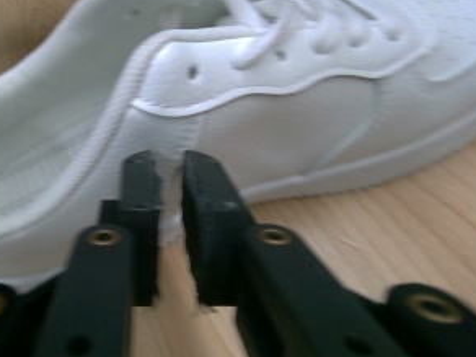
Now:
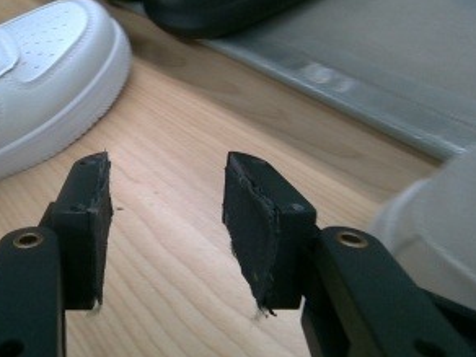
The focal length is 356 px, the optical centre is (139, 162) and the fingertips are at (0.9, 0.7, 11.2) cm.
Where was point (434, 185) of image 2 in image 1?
out of view
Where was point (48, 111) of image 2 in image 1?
[424, 132]
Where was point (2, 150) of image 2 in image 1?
[330, 171]
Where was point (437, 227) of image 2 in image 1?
out of view
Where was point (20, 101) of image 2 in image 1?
[408, 110]
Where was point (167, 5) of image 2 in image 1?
out of view
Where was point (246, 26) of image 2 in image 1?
out of view
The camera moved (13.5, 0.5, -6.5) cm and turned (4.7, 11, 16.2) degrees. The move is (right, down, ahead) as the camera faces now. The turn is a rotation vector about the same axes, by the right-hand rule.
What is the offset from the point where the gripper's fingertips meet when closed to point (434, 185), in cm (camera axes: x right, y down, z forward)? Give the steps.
In image 1: out of view, so can't triangulate
Depth by eye ≈ 11.9 cm
Right of the camera = (x - centre x) * depth / focal length = (434 - 139) * 11.9 / 356 = 9.9 cm
Down from the camera = (y - centre y) * depth / focal length = (185 - 162) * 11.9 / 356 = 0.8 cm
From the fingertips = (right, down, depth) - fingertips = (9.9, 0.8, 11.9) - (0.9, 0.7, 11.2) = (9.0, 0.1, 0.7) cm
Between the fingers? no
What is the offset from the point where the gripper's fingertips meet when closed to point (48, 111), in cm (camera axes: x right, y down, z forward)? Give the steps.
In image 1: (424, 132)
Lens distortion: small
Without the rotation = (424, 132) rotated by (-4.7, -11, -16.2) degrees = (312, 103)
Parallax in x = 312 - 48 = 264 px
Pixels from centre = 312 - 139 = 173 px
Depth = (focal length * move right - pixels from centre * move ahead) / parallax = (356 * 13.5 - 173 * (-6.5)) / 264 = (4806 - (-1124.5)) / 264 = 5930.5 / 264 = 22.5 cm
Right of the camera = (x - centre x) * depth / focal length = (48 - 139) * 22.5 / 356 = -5.8 cm
Down from the camera = (y - centre y) * depth / focal length = (111 - 162) * 22.5 / 356 = -3.2 cm
From the fingertips = (right, down, depth) - fingertips = (-5.8, -3.2, 22.5) - (0.9, 0.7, 11.2) = (-6.7, -3.9, 11.3) cm
Between the fingers? no
